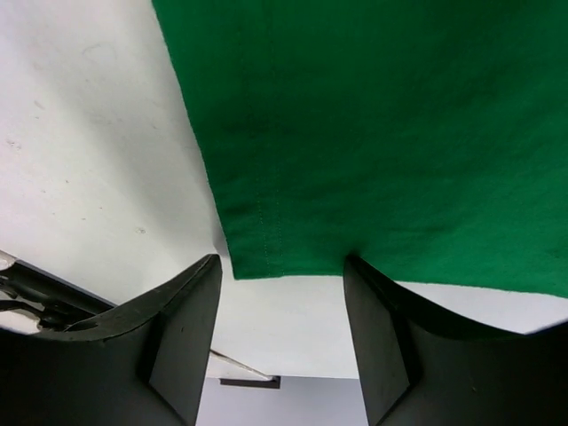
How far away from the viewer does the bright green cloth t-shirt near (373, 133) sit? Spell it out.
Eighty-four millimetres.
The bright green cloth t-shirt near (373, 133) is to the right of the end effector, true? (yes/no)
Yes.
